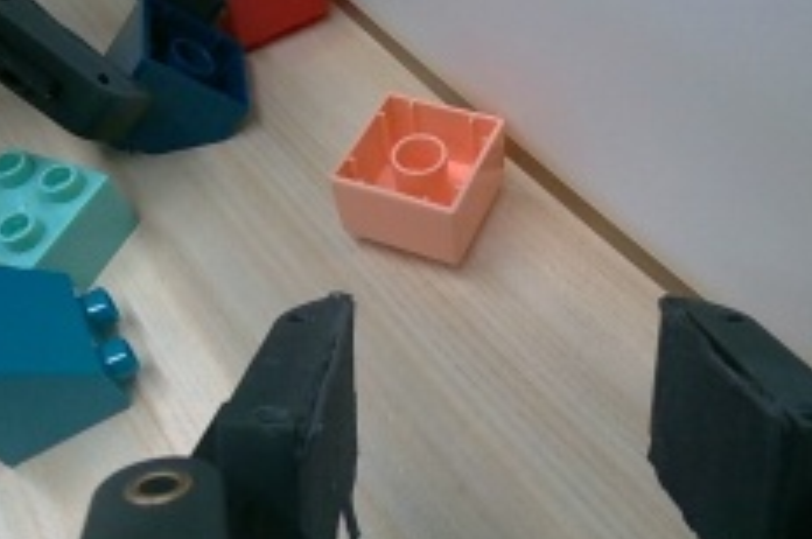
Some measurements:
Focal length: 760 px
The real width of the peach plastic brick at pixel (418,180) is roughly 37 mm.
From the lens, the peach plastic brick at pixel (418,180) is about 174 mm away.
